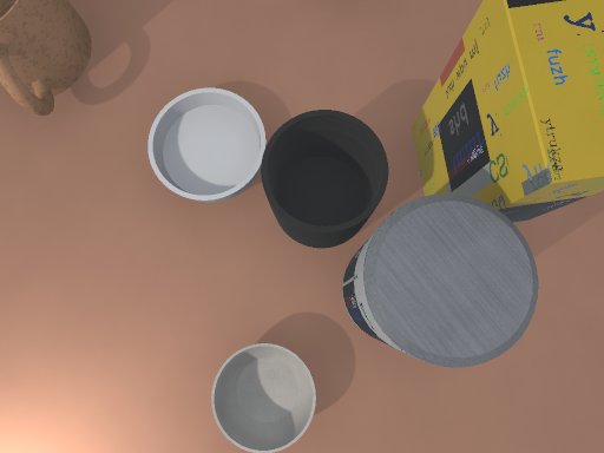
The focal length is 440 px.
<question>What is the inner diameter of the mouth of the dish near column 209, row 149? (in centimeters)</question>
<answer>7.0</answer>
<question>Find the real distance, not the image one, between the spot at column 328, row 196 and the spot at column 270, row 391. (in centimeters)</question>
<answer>12.8</answer>
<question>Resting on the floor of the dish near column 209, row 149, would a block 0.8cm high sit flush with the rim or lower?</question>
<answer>Yep</answer>
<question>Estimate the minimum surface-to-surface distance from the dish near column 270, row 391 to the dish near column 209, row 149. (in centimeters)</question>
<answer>9.2</answer>
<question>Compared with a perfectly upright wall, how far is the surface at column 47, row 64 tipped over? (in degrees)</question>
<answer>1</answer>
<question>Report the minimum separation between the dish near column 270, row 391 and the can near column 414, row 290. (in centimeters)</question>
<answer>3.8</answer>
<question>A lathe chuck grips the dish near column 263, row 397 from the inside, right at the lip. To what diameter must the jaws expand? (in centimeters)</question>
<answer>5.6</answer>
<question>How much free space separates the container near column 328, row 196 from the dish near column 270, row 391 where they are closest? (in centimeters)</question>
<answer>6.3</answer>
